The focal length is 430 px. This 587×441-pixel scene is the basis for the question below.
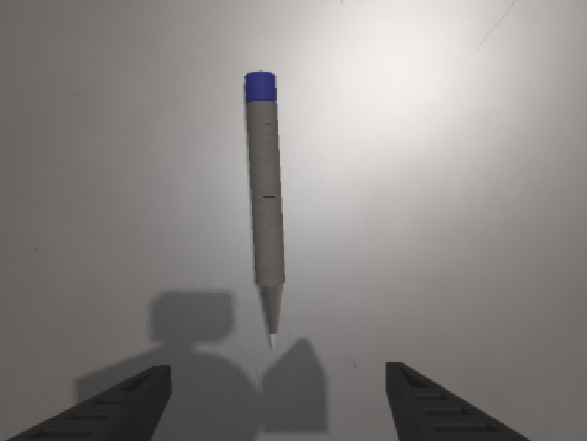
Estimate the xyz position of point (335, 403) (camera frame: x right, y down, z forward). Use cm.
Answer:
(2.4, 10.4, 24.7)

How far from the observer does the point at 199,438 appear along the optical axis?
0.251 metres

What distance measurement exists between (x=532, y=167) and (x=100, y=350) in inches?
10.19

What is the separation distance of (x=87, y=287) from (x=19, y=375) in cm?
6.4

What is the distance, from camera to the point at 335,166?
0.234m

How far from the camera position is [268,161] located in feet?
0.719

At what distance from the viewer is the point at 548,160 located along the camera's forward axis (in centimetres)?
23.0

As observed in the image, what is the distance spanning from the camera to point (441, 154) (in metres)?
0.231

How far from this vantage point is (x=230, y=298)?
0.796 feet

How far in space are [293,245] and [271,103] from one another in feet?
0.250

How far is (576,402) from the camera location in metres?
0.243

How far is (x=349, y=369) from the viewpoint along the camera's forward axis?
0.245 meters

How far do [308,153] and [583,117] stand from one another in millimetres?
149

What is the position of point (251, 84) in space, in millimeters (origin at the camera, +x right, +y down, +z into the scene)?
(-21, -68, 216)
